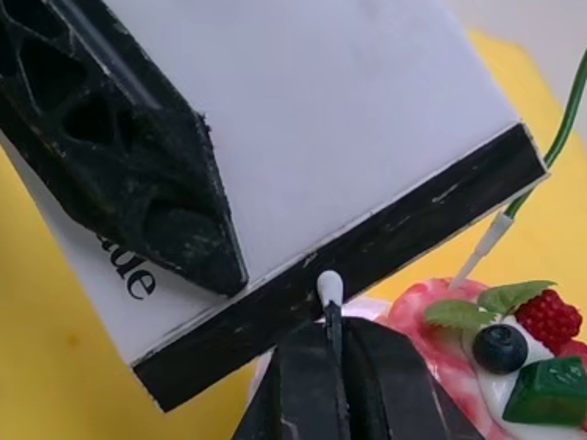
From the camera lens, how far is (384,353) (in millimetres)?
86

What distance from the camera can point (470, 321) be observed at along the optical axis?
17.4cm

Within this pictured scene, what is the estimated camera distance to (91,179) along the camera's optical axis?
10.3 centimetres

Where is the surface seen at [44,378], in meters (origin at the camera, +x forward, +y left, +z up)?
(0.184, 0.078, -0.049)

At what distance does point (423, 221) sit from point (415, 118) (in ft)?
0.061

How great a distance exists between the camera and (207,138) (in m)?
0.109

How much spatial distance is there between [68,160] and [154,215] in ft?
0.055

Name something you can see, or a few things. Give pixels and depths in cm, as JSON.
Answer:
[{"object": "cake", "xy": [536, 404], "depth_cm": 16.0}, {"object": "match", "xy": [331, 312], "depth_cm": 10.3}]

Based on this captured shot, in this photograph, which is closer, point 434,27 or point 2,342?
point 434,27

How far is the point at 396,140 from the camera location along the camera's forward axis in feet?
0.354

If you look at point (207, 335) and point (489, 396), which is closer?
point (207, 335)

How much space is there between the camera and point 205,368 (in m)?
0.114

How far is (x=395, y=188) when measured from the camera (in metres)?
0.109

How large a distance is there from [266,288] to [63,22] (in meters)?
0.057

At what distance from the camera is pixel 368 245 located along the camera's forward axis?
0.363 feet

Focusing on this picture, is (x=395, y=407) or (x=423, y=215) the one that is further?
(x=423, y=215)

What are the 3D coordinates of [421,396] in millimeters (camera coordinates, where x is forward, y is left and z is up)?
(72, -16, -22)
